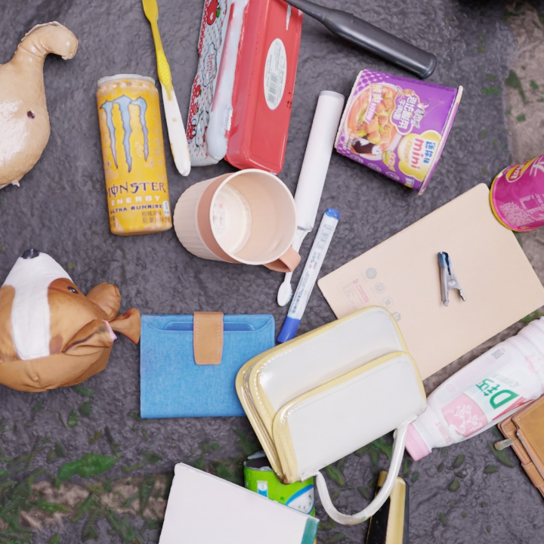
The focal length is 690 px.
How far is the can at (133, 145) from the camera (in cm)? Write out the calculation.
Edges: (125, 74), (141, 233)
Real size parallel to the image plane ~ 15.4 cm
Size in pixels = sqrt((141 - 125)**2 + (233 - 74)**2) = 160 px
Depth = focal length * real size / size in pixels = 690 * 15.4 / 160 = 66.4 cm
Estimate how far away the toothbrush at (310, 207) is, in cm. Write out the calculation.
Edges: (333, 91), (281, 305)
Real size parallel to the image plane ~ 22.3 cm
Size in pixels = sqrt((333 - 281)**2 + (305 - 91)**2) = 220 px
Depth = focal length * real size / size in pixels = 690 * 22.3 / 220 = 69.9 cm
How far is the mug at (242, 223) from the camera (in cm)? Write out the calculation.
Edges: (173, 217), (296, 217)
Real size parallel to the image plane ~ 11.5 cm
Size in pixels = 296 - 173 = 123 px
Depth = focal length * real size / size in pixels = 690 * 11.5 / 123 = 64.5 cm
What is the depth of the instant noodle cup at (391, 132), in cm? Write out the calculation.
Edges: (461, 86), (419, 195)
Real size parallel to the image plane ~ 11.3 cm
Size in pixels = sqrt((461 - 419)**2 + (195 - 86)**2) = 117 px
Depth = focal length * real size / size in pixels = 690 * 11.3 / 117 = 66.6 cm
